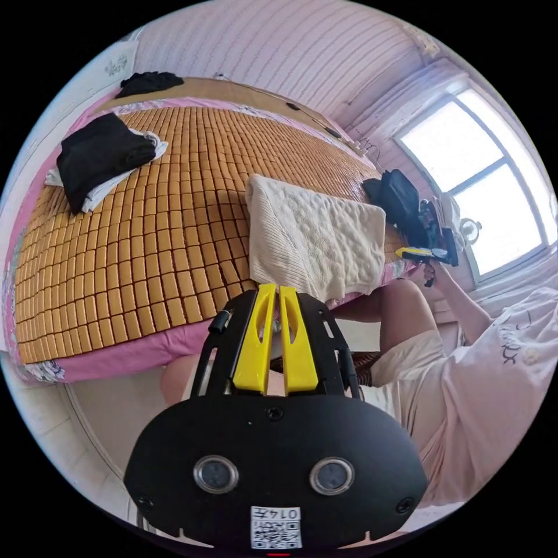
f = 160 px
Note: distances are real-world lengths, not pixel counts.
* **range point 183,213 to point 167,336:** 0.219 metres.
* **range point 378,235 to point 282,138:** 0.570 metres.
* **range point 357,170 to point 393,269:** 0.726 metres.
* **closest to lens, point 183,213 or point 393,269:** Point 183,213.
